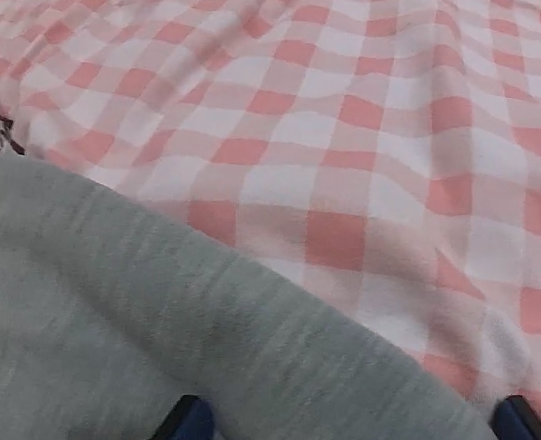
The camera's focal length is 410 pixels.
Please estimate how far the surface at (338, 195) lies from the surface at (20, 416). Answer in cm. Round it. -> I get 13 centimetres.
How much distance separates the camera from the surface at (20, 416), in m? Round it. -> I'd say 0.10 metres.
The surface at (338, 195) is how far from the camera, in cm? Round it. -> It's 12 centimetres away.
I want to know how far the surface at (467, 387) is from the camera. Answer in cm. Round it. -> Around 9 centimetres.
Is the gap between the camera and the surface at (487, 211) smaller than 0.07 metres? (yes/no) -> no
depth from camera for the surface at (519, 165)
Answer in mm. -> Close to 124 millimetres.
